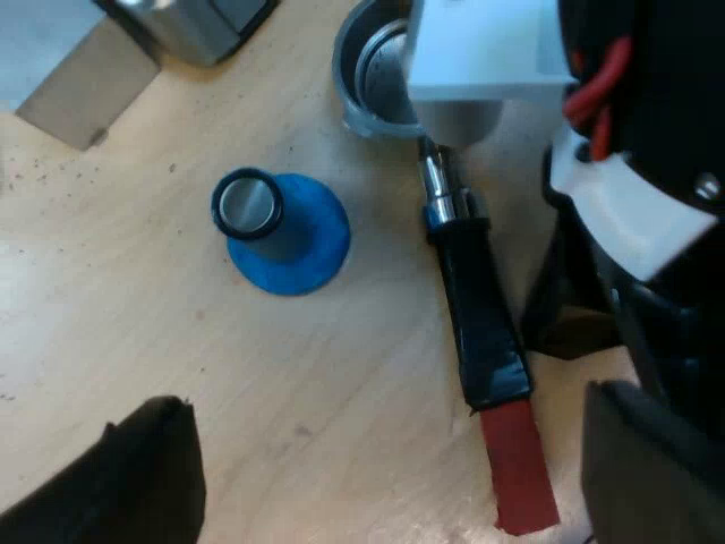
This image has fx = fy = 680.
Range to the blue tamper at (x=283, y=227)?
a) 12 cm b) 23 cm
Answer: b) 23 cm
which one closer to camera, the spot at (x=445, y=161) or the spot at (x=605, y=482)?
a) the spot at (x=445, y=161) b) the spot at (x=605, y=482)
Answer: b) the spot at (x=605, y=482)
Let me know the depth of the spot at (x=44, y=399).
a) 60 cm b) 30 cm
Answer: b) 30 cm
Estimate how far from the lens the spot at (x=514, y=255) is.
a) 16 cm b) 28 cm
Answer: b) 28 cm
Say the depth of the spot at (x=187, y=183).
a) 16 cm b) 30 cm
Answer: b) 30 cm
